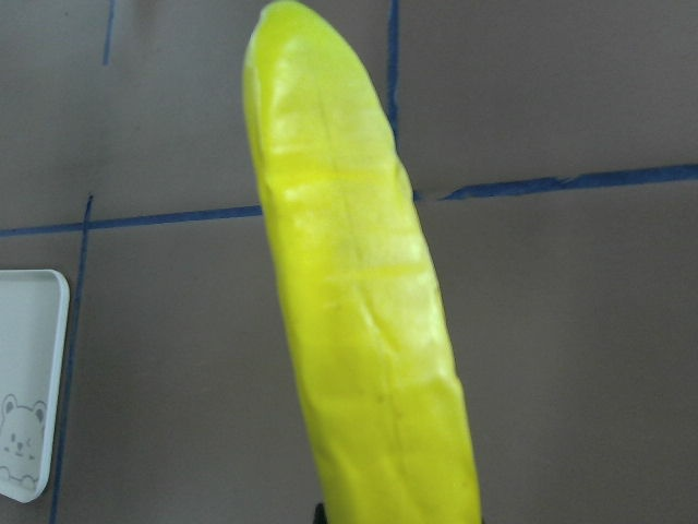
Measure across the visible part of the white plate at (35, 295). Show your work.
Physical size ≈ 27.1 cm
Opposite edges: (34, 270), (34, 498)
Size in pixels = 498 - 270 = 228 px
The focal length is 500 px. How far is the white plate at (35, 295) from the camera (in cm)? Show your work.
Distance = focal length * physical size / size in pixels = 500 * 27.1 / 228 = 59.4 cm
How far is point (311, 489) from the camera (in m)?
0.405
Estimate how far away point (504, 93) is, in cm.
37.2
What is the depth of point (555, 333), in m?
0.333
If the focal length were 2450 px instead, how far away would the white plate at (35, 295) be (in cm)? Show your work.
Distance = focal length * physical size / size in pixels = 2450 * 27.1 / 228 = 291.2 cm
